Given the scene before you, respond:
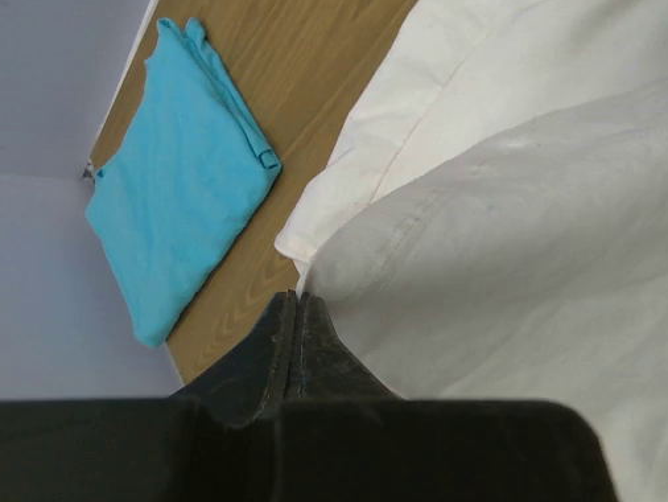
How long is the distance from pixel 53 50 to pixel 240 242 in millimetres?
310

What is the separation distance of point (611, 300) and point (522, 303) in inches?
1.61

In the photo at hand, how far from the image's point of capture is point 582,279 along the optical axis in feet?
0.726

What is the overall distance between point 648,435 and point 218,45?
1.382ft

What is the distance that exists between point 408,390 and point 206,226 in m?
0.278

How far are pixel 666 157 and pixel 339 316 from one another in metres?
0.146

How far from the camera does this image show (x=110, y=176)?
561 millimetres

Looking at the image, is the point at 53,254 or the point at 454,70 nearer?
the point at 454,70

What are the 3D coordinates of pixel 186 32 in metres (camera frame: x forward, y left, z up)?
(0.462, 0.134, 0.199)

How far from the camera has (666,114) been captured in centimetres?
21.4

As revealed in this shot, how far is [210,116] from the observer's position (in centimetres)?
42.5

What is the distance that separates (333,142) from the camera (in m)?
0.366

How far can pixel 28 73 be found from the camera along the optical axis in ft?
1.745

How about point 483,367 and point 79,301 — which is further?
point 79,301

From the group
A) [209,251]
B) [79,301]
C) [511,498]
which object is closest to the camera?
[511,498]

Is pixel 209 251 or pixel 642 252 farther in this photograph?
pixel 209 251

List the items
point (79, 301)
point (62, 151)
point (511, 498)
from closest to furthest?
point (511, 498) → point (79, 301) → point (62, 151)

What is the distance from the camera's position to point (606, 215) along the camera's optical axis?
0.208 metres

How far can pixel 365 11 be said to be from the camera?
1.129 feet

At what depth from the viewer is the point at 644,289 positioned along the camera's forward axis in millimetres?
221

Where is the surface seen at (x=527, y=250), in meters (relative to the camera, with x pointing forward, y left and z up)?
(0.203, -0.075, 0.000)

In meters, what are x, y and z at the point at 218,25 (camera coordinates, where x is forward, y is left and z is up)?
(0.453, 0.103, 0.200)

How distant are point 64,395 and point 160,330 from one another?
110 millimetres
